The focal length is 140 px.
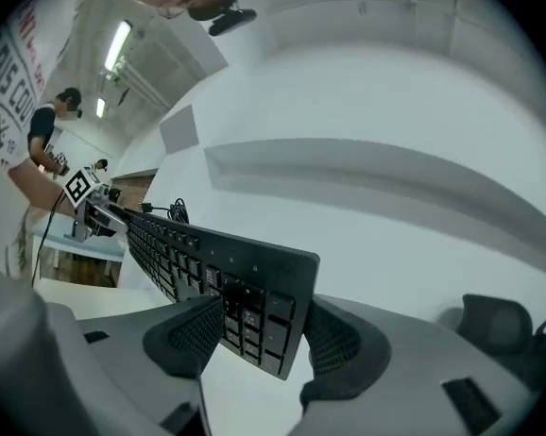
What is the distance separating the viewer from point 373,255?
378 mm

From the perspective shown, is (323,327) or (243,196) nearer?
(323,327)

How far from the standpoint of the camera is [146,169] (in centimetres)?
104.3

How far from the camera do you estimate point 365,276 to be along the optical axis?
0.367 m

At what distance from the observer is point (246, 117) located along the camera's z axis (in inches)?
22.89

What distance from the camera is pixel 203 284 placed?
0.097 meters

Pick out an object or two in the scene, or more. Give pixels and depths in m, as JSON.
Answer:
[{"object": "keyboard", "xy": [191, 254], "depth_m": 0.100}]

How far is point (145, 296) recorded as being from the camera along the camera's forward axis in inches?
15.91

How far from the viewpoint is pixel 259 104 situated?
0.590 metres

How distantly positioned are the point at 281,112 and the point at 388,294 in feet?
2.408

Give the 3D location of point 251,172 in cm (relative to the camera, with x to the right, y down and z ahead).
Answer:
(-10.1, -22.2, 66.7)

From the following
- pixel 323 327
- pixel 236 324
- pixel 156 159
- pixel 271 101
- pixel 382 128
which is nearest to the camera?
pixel 323 327

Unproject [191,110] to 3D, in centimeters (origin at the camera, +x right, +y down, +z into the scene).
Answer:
(-37.7, -51.2, 52.5)

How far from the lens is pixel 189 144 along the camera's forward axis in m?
0.638

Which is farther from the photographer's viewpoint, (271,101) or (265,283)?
(271,101)

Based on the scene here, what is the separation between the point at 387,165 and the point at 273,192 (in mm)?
426

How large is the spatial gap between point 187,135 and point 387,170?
0.893 m

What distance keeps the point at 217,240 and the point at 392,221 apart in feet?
1.696
